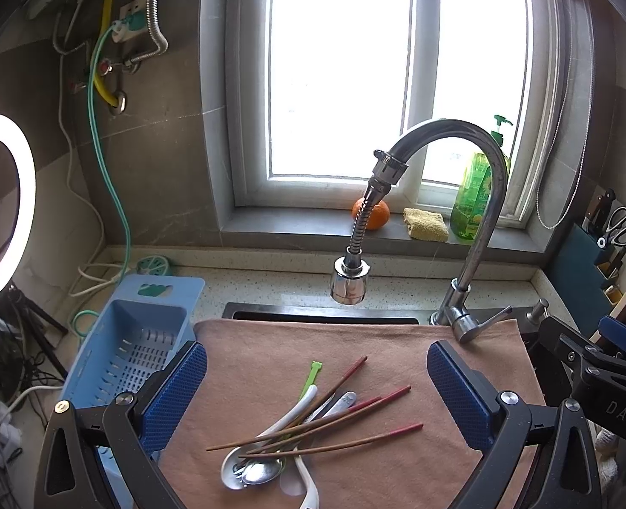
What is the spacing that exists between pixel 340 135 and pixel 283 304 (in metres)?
0.36

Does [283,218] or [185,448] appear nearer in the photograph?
[185,448]

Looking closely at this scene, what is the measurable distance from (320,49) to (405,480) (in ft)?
2.31

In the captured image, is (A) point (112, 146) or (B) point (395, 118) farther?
(B) point (395, 118)

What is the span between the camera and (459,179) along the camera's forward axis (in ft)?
1.89

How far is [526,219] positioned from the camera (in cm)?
59.0

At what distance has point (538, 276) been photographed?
476 mm

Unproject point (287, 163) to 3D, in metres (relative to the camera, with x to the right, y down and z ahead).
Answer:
(-0.057, -0.201, 0.553)

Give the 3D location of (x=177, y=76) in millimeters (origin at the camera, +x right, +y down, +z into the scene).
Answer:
(-218, -289, 307)

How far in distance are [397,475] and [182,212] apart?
530 millimetres

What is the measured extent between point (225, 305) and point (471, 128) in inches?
17.59

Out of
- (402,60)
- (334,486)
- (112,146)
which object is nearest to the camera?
(334,486)

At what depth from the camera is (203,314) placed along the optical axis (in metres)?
0.42

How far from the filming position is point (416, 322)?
1.362 ft

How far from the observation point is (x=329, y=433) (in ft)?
0.77

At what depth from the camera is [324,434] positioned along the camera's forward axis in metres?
0.23

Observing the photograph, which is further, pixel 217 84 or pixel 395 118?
pixel 395 118

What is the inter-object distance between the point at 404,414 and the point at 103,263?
665mm

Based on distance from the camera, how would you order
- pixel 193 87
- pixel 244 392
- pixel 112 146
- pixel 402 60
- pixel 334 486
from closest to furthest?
pixel 334 486, pixel 244 392, pixel 193 87, pixel 112 146, pixel 402 60

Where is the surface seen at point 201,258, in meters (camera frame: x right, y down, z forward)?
(-0.228, 0.006, 0.500)

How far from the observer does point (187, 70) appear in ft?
1.00

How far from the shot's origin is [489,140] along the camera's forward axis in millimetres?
227

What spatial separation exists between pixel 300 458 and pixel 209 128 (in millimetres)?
486
